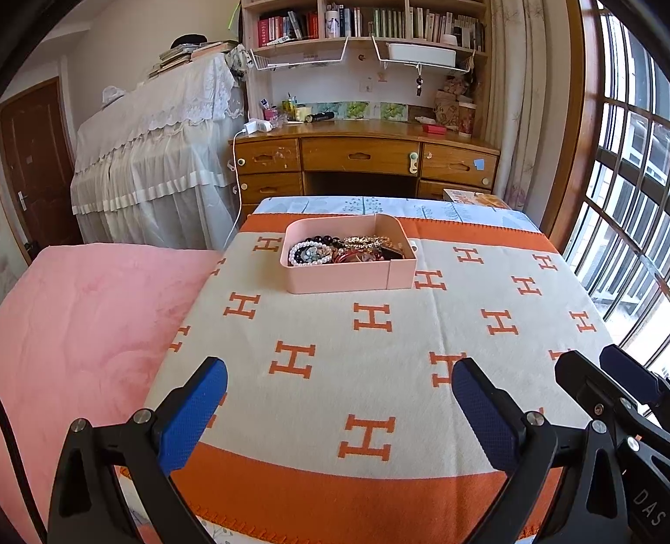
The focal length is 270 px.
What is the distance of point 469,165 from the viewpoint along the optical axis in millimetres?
941

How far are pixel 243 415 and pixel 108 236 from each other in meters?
1.875

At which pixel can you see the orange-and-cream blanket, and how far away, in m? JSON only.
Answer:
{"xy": [382, 337], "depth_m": 0.299}

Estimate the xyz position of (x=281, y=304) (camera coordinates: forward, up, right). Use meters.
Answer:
(0.347, -0.043, -0.071)

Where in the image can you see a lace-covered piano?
(164, 163)

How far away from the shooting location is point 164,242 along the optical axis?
4.376 ft

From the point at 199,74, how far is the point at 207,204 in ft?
2.342

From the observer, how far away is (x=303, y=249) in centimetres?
42.9

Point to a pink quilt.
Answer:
(85, 329)

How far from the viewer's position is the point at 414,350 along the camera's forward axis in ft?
0.925

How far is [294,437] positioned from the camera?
21.2 centimetres

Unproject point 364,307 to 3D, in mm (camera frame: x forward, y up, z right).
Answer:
(337, -45, 37)

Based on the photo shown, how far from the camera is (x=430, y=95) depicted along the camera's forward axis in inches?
47.08

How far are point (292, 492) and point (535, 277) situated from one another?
46.5cm

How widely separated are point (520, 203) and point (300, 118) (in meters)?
1.167

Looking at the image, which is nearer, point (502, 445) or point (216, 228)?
point (502, 445)

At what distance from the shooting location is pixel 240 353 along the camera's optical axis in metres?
0.287

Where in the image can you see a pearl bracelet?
[312, 255]

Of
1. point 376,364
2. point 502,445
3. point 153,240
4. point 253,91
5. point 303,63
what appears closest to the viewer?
point 502,445

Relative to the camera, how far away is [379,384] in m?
0.252

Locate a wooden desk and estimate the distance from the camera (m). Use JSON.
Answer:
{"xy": [364, 155], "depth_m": 1.019}

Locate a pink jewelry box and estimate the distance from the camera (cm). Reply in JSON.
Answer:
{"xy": [338, 280], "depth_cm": 34.8}

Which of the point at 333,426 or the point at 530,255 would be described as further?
the point at 530,255
